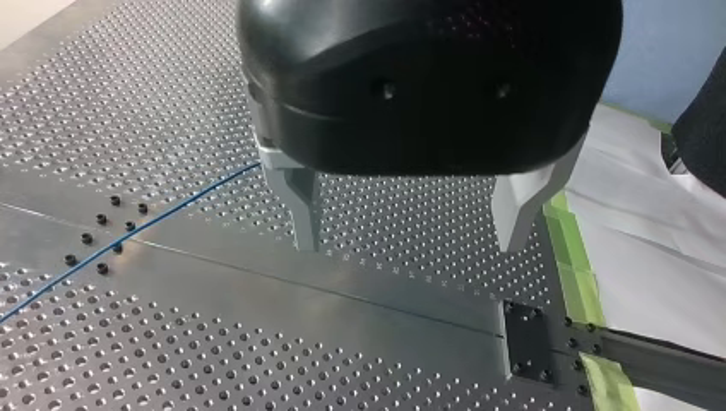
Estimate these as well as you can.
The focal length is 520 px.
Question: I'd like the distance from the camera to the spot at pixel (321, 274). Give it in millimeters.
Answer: 567 millimeters

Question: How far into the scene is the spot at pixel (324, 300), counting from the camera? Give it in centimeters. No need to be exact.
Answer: 54 centimeters

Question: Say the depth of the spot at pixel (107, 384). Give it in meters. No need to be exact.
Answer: 0.42 meters

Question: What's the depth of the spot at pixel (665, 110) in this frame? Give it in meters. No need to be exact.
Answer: 1.21 meters

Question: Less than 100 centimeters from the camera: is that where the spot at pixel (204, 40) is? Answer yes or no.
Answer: Yes

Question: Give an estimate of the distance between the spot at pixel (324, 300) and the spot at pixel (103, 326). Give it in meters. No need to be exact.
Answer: 0.21 meters

